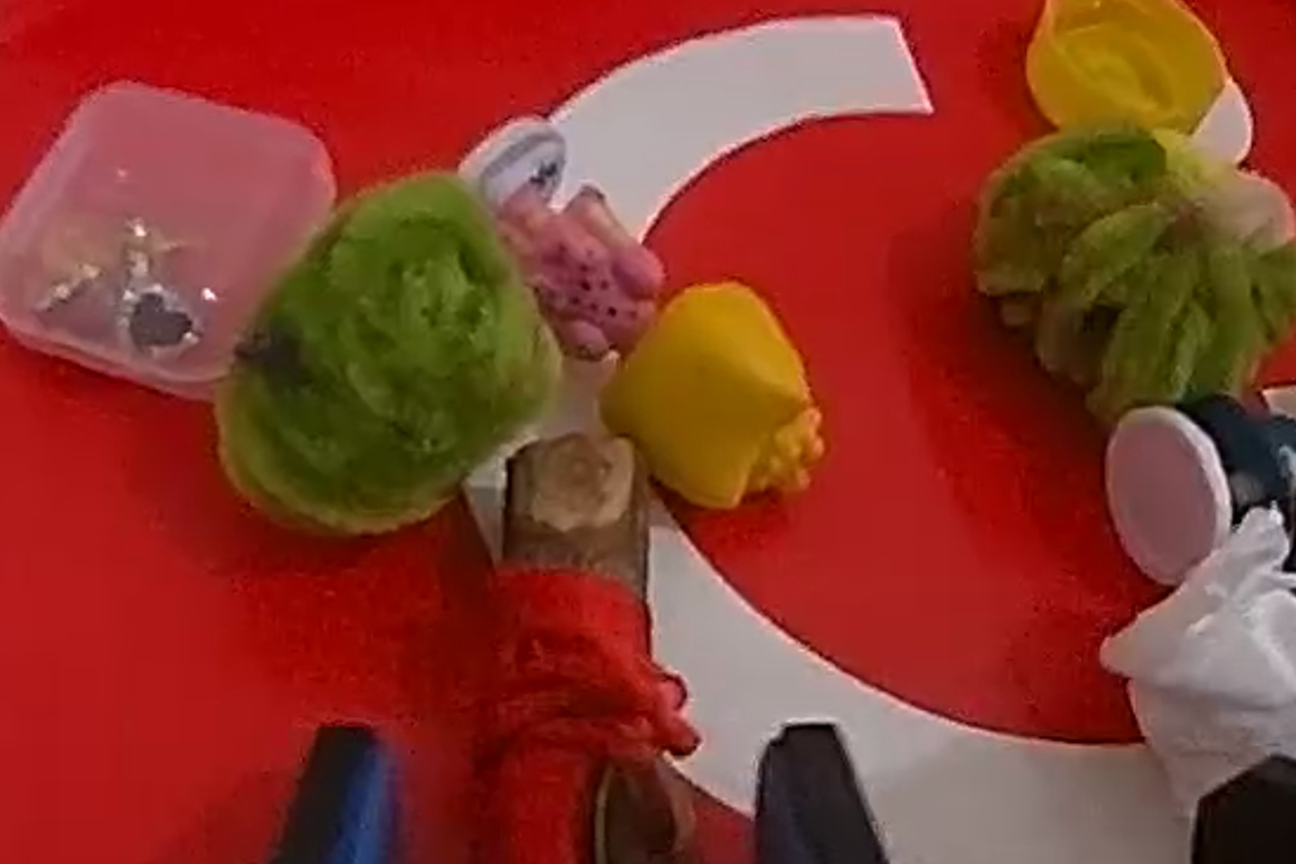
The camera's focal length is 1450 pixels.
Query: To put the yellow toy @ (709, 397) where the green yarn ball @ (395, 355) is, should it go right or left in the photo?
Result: left
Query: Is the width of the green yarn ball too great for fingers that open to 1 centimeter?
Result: yes
